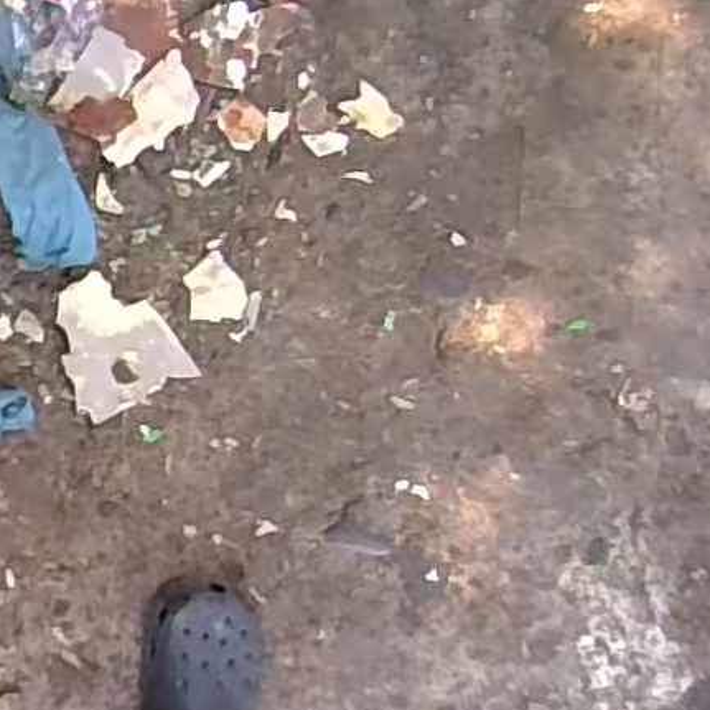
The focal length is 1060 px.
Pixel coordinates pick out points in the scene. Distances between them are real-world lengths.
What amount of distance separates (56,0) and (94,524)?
44.9cm

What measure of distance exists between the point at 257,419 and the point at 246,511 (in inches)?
3.36

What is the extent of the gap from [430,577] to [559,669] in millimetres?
157

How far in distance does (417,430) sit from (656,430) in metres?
0.238

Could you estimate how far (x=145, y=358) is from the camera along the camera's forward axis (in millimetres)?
914

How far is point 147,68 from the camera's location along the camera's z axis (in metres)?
0.858

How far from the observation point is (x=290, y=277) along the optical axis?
936 mm

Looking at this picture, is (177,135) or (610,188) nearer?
(177,135)

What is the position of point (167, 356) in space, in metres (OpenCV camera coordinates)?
(-0.164, 0.001, 0.920)

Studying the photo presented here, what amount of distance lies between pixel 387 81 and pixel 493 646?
1.736ft

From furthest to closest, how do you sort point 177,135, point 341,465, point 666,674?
point 666,674
point 341,465
point 177,135

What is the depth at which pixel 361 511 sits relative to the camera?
0.993 meters

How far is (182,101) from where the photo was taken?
0.871 m

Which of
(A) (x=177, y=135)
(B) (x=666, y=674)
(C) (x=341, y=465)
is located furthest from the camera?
(B) (x=666, y=674)

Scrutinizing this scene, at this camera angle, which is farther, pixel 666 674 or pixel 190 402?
pixel 666 674

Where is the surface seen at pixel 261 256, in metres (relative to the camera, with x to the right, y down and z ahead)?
(-0.083, -0.088, 0.930)

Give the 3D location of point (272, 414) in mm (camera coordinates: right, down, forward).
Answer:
(-74, 51, 946)

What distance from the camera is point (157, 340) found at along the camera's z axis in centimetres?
91.3

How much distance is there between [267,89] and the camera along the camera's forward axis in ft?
2.940

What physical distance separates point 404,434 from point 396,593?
0.482 feet

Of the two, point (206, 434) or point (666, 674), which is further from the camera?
point (666, 674)

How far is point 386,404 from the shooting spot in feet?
3.233

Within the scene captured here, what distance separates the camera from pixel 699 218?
1.013 meters
